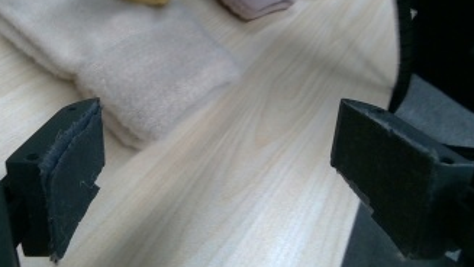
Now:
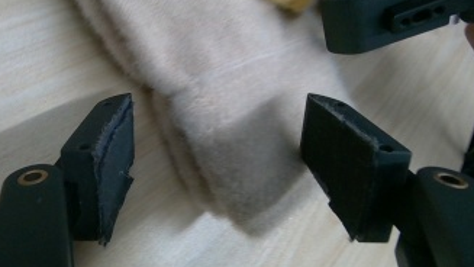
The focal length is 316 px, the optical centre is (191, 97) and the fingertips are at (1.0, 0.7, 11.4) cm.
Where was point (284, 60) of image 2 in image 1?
[155, 32]
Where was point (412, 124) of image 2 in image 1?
[330, 65]
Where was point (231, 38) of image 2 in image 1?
[108, 27]
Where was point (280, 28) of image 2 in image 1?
[151, 16]
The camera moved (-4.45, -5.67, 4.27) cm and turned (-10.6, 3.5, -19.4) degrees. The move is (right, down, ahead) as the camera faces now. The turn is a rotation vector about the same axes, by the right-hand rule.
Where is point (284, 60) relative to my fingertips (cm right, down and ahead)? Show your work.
Same point in image 1: (155, 32)
Lens distortion: small
Corrected for the turn = (155, 32) rotated by (10.6, -3.5, 19.4) degrees = (168, -44)
Disparity in x = 168 - 284 = -116 px
Pixels from centre = 168 - 191 = -23 px
Depth = (focal length * move right - pixels from centre * move ahead) / disparity = (316 * (-4.45) - (-23) * 4.27) / (-116) = (-1406.2 - (-98.21)) / (-116) = -1307.99 / (-116) = 11.3 cm
Right of the camera = (x - centre x) * depth / focal length = (284 - 191) * 11.3 / 316 = 3.3 cm
Down from the camera = (y - centre y) * depth / focal length = (60 - 97) * 11.3 / 316 = -1.3 cm
From the fingertips = (right, down, depth) - fingertips = (3.3, -1.3, 11.3) - (1.0, 0.7, 11.4) = (2.3, -2.0, -0.1) cm
If I closed now, would that point be between the fingertips? no
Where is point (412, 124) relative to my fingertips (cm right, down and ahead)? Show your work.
Same point in image 1: (330, 65)
Lens distortion: small
Corrected for the turn = (330, 65) rotated by (10.6, -3.5, 19.4) degrees = (323, 52)
Disparity in x = 323 - 412 = -89 px
Pixels from centre = 323 - 191 = 132 px
Depth = (focal length * move right - pixels from centre * move ahead) / disparity = (316 * (-4.45) - 132 * 4.27) / (-89) = (-1406.2 - 563.64) / (-89) = -1969.84 / (-89) = 22.1 cm
Right of the camera = (x - centre x) * depth / focal length = (412 - 191) * 22.1 / 316 = 15.5 cm
Down from the camera = (y - centre y) * depth / focal length = (124 - 97) * 22.1 / 316 = 1.9 cm
From the fingertips = (right, down, depth) - fingertips = (15.5, 1.9, 22.1) - (1.0, 0.7, 11.4) = (14.5, 1.2, 10.7) cm
If I closed now, would that point be between the fingertips? no
